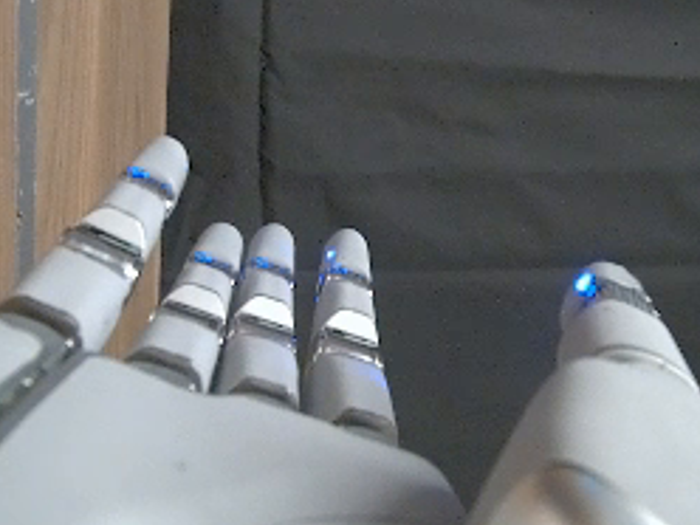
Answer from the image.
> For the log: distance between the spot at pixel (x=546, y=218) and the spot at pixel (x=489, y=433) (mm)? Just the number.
241
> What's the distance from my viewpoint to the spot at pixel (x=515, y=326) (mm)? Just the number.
715
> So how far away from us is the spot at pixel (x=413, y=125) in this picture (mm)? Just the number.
653
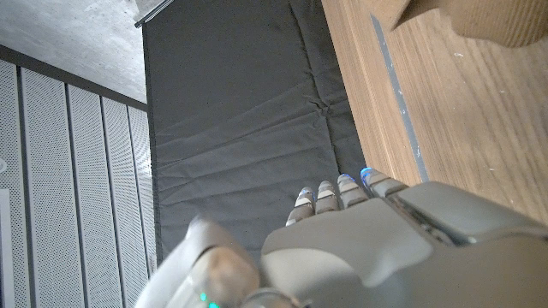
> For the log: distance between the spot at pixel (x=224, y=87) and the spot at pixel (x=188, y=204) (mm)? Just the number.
464
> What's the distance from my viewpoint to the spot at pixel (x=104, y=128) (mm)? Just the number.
1398
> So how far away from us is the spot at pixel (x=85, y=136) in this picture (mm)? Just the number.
1268
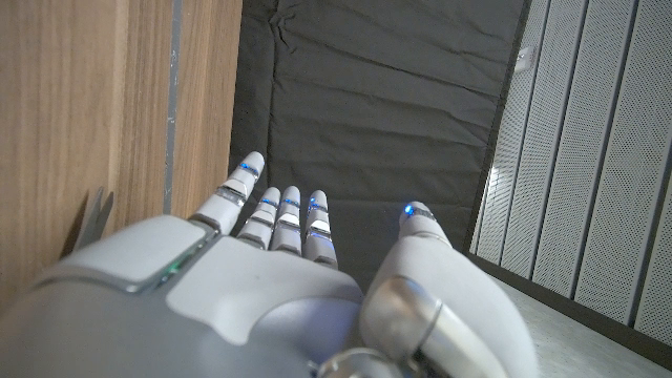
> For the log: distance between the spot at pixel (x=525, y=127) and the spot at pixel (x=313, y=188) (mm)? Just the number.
1505
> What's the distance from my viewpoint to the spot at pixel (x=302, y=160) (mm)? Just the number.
655
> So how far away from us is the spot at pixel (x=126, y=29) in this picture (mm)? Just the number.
180
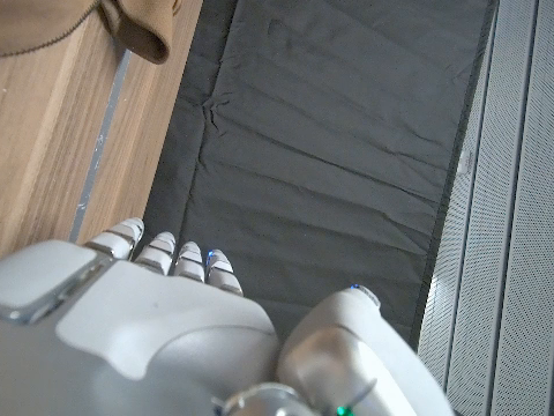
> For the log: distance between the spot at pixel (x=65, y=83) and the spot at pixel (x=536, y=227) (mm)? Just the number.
1743
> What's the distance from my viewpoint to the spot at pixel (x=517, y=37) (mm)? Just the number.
1642
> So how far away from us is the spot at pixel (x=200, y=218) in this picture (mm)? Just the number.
598
